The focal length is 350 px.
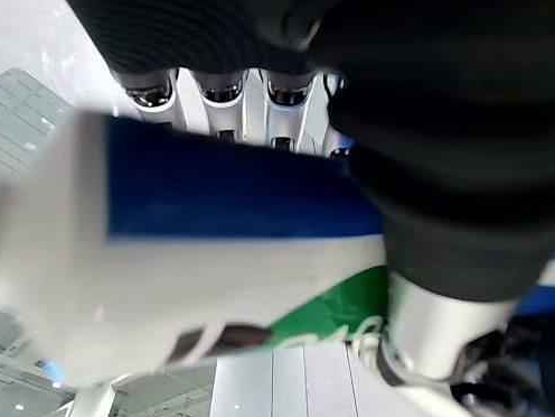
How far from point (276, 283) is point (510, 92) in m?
0.060

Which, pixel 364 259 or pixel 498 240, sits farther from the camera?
pixel 364 259

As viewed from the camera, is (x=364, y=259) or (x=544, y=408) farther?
(x=544, y=408)

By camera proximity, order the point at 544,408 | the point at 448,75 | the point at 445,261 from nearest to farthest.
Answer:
1. the point at 448,75
2. the point at 445,261
3. the point at 544,408

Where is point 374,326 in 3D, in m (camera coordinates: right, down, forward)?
(0.029, 0.035, 0.106)

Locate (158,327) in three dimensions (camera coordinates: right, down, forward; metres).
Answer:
(-0.026, 0.026, 0.075)

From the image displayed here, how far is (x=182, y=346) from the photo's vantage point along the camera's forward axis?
78 mm

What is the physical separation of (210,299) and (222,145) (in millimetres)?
37

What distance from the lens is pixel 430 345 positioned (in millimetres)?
105

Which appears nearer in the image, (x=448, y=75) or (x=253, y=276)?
(x=448, y=75)

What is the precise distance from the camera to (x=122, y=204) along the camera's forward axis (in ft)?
0.246

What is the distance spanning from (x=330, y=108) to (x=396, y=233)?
3.0cm

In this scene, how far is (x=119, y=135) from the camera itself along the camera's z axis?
0.073 meters

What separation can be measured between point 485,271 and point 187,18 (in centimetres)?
8.1

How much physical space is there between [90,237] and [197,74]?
0.234 ft

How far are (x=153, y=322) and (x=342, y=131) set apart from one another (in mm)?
57

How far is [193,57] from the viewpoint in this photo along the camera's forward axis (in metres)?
0.084

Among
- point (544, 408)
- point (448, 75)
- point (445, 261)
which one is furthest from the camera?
point (544, 408)

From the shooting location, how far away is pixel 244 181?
83mm

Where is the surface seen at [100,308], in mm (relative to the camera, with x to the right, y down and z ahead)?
(-38, 21, 72)

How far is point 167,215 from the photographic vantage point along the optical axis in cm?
7.8

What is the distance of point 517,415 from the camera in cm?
13.6

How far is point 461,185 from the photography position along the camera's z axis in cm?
5.7
